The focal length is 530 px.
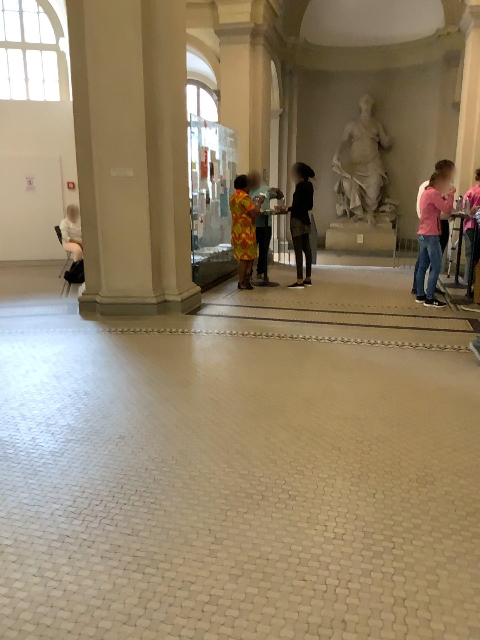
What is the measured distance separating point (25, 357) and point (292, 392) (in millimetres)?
2340

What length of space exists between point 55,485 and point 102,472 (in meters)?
0.23

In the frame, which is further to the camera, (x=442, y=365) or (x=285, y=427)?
(x=442, y=365)

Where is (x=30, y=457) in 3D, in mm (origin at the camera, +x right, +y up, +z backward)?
(-1132, -748, -2857)

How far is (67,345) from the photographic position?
487 cm

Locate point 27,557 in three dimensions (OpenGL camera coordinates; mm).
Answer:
(-835, -936, -2082)

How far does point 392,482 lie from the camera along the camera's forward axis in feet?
8.55

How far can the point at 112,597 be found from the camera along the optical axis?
187 cm

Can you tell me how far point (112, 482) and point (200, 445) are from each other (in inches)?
22.2

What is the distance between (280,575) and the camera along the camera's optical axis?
1.98 meters

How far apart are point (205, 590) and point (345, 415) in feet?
5.65

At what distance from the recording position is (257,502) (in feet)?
8.00

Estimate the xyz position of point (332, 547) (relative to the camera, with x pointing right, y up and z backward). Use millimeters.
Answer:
(366, -917, -2129)

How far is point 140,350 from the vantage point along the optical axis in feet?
15.6

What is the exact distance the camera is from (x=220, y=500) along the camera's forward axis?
8.05 ft

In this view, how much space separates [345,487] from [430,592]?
71 centimetres

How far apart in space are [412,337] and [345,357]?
81 centimetres

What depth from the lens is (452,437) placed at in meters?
3.08

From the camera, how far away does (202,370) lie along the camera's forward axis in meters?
4.24
